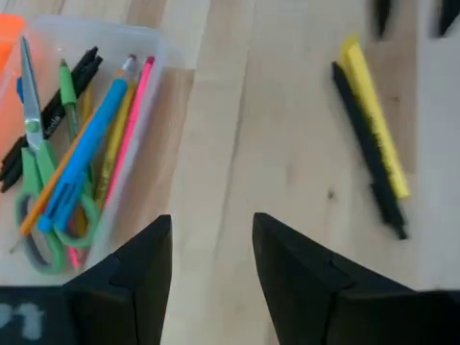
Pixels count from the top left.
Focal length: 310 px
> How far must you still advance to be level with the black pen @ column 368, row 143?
Roughly 12.8 centimetres.
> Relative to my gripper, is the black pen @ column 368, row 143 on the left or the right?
Right.
